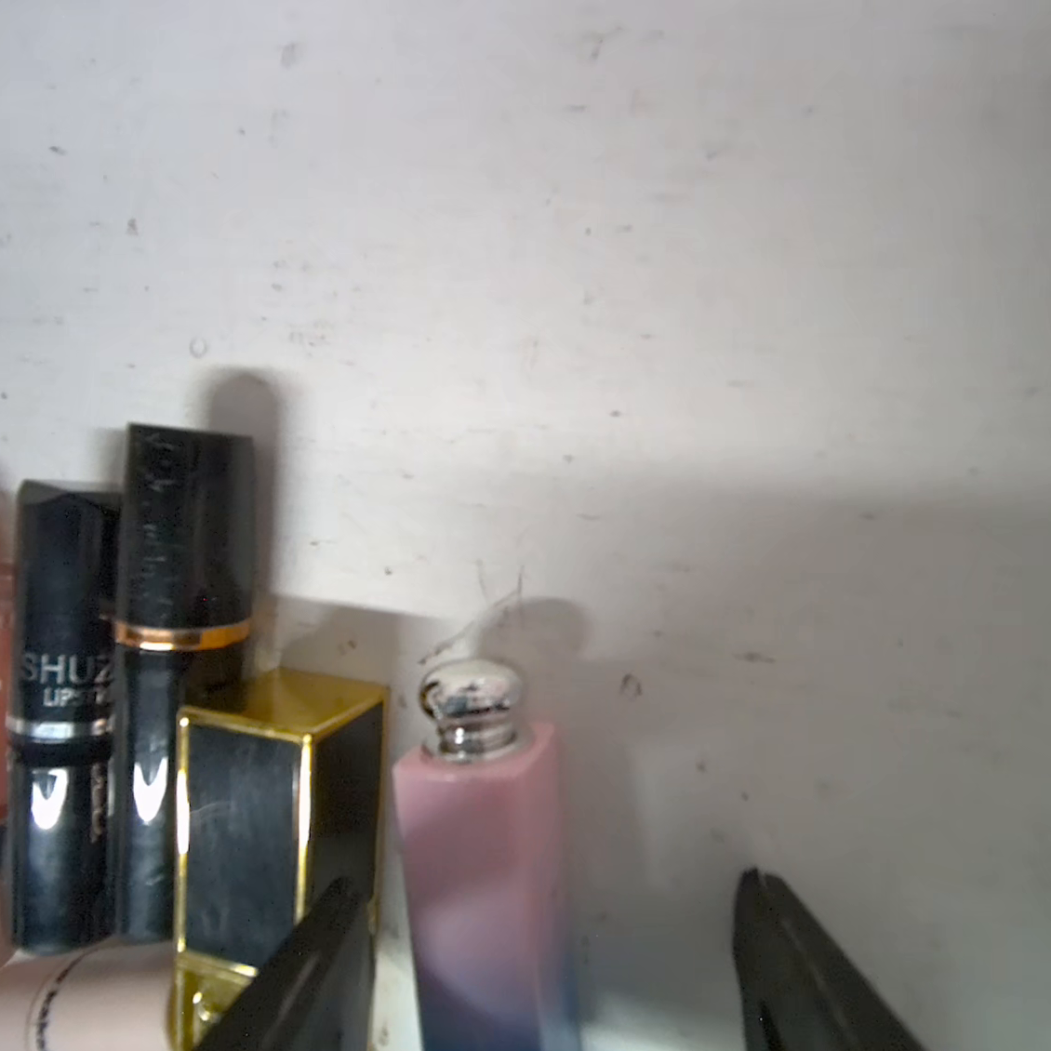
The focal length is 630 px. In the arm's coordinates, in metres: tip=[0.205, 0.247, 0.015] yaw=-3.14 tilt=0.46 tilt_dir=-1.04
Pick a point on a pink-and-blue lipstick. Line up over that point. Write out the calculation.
Pink-and-blue lipstick: pixel (485, 871)
Where the gripper would land: (553, 909)
Gap right in the image ≈ -0.007 m
Gap up in the image ≈ 0.010 m
Image right, in the arm's axes = (cos(yaw), sin(yaw)) = (cos(-3.14), sin(-3.14)) = (-1.000, -0.002)
Image up, in the arm's axes = (-sin(yaw), cos(yaw)) = (0.002, -1.000)
Move = gap right × image right + gap up × image up = -0.007 × (-1.000, -0.002) + 0.010 × (0.002, -1.000) = (0.007, -0.010) m
Goal = tip + move = (0.205, 0.247) + (0.007, -0.010) = (0.212, 0.237) m
Distance to move = √(0.007² + (-0.010)²) = 0.012 m
Already lined up (within 0.02 m)? 0.012 < 0.02, so yes
